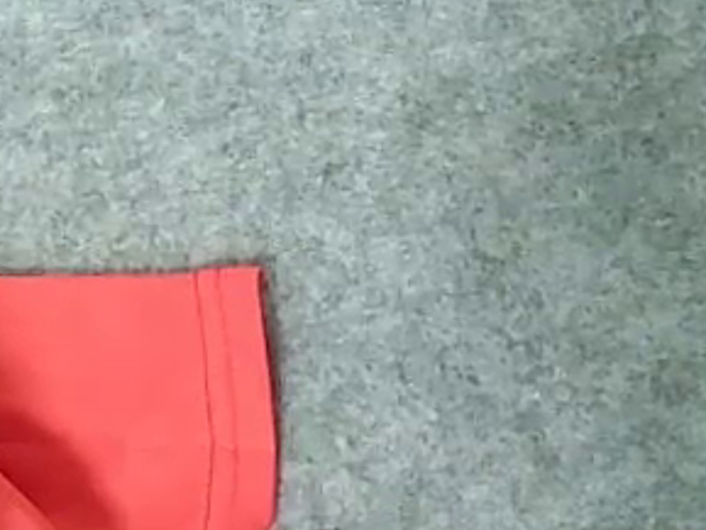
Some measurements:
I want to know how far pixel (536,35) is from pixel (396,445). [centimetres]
About 12.1 centimetres.
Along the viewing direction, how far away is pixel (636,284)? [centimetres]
About 29.6 centimetres.
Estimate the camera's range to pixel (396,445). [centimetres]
About 29.8 centimetres.
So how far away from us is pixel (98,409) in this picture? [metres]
About 0.307 metres.
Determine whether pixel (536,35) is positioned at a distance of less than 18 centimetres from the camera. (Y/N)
N.
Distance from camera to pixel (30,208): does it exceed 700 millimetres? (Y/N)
N.
